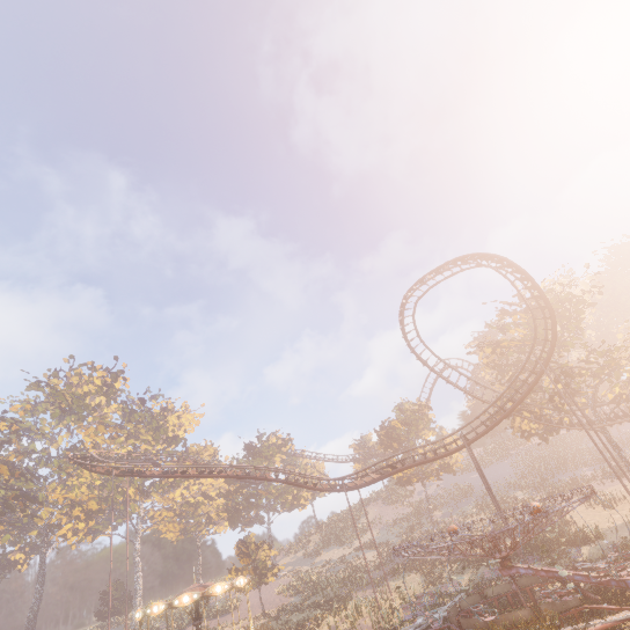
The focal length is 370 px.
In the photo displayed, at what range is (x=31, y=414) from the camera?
57113 mm

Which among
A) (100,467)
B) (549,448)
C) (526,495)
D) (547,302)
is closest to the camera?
(547,302)

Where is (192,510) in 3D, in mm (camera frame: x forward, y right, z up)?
(64223, -21224, -33813)

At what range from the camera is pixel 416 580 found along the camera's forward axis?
34.6 meters

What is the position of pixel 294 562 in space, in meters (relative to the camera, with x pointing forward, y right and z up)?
(59.54, -3.31, -39.40)

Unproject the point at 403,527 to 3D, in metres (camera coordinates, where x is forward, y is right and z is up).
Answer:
(54.51, 12.78, -30.87)

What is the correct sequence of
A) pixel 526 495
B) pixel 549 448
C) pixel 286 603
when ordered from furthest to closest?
1. pixel 549 448
2. pixel 526 495
3. pixel 286 603

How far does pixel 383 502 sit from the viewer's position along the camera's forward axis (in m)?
71.6

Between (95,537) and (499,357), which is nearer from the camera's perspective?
(499,357)

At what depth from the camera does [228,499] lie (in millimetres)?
61625

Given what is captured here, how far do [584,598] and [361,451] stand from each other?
198 ft

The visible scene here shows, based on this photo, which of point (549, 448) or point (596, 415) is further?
point (549, 448)

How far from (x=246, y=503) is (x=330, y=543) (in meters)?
15.6

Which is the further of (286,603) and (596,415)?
(286,603)

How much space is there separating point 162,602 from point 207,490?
45465 mm

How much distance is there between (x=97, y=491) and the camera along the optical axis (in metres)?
54.9

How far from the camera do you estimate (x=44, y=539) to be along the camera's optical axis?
5343 centimetres

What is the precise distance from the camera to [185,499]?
6333 centimetres

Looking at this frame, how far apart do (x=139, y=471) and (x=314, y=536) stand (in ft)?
148

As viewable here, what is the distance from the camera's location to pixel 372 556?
4689 cm

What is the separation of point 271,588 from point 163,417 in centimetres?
3156

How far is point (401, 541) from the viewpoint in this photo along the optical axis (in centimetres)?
4842

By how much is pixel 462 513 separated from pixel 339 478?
2700 centimetres
